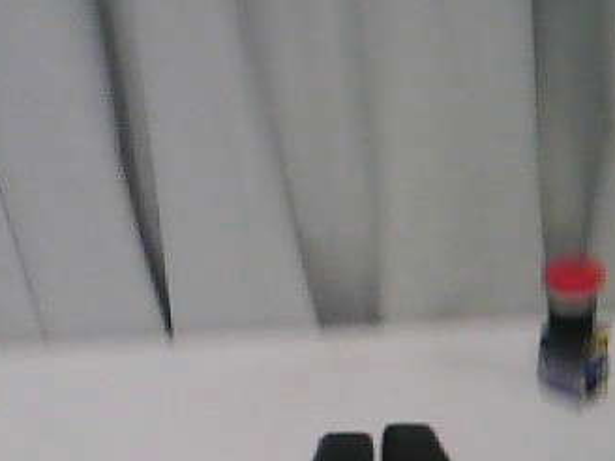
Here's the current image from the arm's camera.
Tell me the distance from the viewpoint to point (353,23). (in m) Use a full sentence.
The range from the camera to point (353,23) is 0.615 m.

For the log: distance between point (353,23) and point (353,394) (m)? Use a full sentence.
From point (353,23) to point (353,394) it is 0.246 m.

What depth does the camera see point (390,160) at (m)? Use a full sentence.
The distance between the lens and point (390,160) is 0.634 m.

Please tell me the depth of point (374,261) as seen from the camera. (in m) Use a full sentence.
Relative to the camera, point (374,261) sits at a depth of 0.682 m.

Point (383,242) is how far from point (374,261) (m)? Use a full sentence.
In the real scene, point (374,261) and point (383,242) are separated by 0.025 m, point to point.

